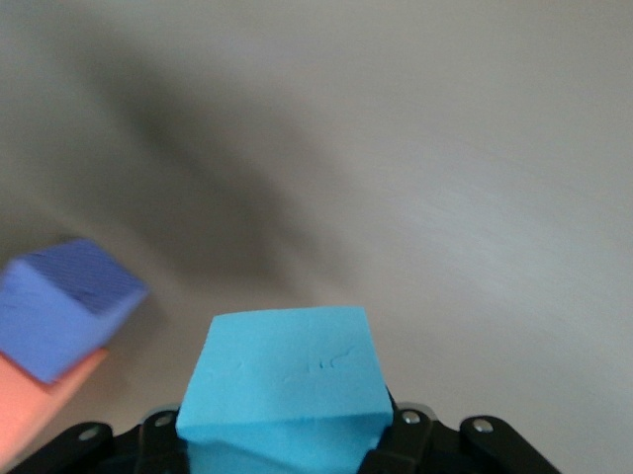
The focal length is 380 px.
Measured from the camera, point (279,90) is 255mm away.
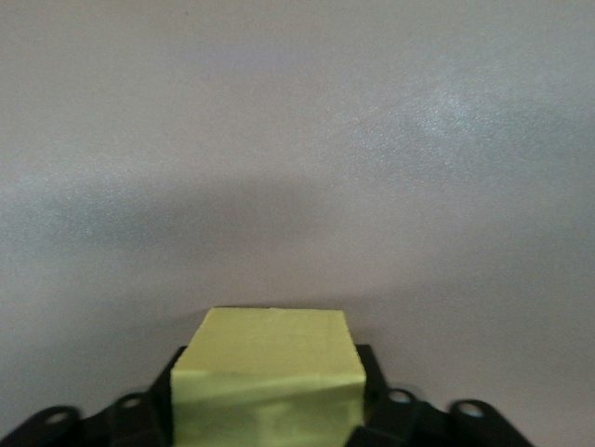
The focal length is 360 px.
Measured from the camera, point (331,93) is 164mm away.
